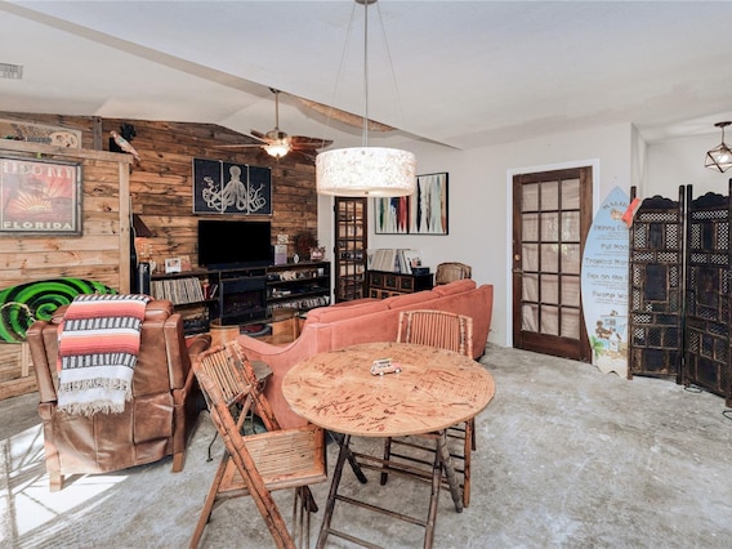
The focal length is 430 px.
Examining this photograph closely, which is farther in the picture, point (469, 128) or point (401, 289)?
point (401, 289)

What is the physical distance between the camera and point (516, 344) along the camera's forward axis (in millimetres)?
5014

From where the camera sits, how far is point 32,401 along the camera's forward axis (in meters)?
3.40

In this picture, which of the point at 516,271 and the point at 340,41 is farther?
the point at 516,271

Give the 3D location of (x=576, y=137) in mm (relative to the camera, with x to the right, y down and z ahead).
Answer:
(2198, -1432, 4465)

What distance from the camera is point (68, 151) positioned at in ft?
11.7

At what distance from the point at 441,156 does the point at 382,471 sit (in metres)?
4.45

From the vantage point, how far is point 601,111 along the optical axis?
382 centimetres

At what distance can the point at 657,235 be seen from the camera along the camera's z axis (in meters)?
3.87

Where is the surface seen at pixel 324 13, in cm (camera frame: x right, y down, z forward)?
(-21, -130, 211)

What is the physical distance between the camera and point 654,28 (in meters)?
2.32

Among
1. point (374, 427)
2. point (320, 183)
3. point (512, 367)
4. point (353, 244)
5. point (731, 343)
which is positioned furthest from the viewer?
point (353, 244)

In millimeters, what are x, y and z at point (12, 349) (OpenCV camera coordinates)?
(-2928, 624, 3481)

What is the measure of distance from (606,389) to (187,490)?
3.38 metres

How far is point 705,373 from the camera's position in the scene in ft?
11.8

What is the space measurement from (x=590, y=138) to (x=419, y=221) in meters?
2.31

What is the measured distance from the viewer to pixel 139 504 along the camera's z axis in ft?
6.98

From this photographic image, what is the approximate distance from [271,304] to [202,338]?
11.0ft

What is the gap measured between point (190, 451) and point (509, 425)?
213 centimetres

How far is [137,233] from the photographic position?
4641mm

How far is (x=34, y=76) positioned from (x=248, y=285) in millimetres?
3113

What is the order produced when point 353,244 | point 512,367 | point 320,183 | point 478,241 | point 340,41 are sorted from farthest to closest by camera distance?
point 353,244, point 478,241, point 512,367, point 340,41, point 320,183

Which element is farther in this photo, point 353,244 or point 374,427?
point 353,244
